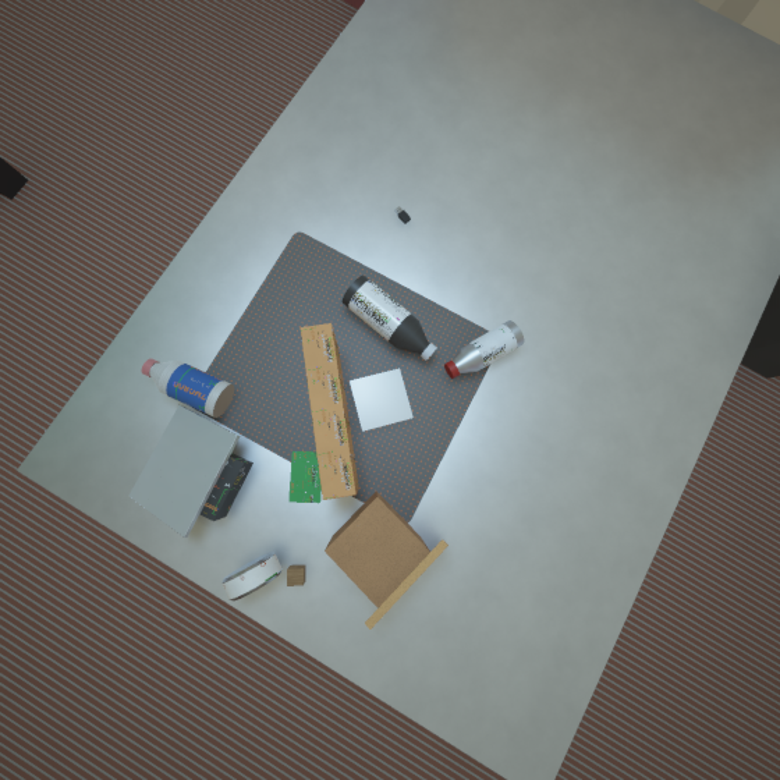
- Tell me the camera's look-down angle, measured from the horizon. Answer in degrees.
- 80 deg
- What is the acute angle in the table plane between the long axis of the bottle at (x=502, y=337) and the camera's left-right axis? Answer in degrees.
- 30 deg
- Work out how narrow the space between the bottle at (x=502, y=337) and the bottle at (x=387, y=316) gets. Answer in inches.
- 1 inch
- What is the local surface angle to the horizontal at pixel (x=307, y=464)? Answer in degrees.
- 0 deg
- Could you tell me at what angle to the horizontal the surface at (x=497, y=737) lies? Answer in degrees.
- 0 deg
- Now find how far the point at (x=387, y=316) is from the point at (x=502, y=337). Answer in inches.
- 8 inches
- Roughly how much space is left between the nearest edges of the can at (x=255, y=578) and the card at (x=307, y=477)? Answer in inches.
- 3 inches
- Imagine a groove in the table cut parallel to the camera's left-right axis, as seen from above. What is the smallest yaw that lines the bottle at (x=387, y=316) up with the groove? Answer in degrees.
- 40 deg
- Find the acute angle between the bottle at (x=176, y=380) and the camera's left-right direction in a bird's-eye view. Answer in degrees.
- 24 deg
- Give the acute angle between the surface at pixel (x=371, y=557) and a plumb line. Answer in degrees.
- 90 deg
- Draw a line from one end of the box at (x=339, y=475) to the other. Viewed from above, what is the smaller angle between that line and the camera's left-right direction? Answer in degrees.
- 81 deg
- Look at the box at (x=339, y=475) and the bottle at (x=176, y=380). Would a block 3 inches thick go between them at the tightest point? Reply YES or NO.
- YES
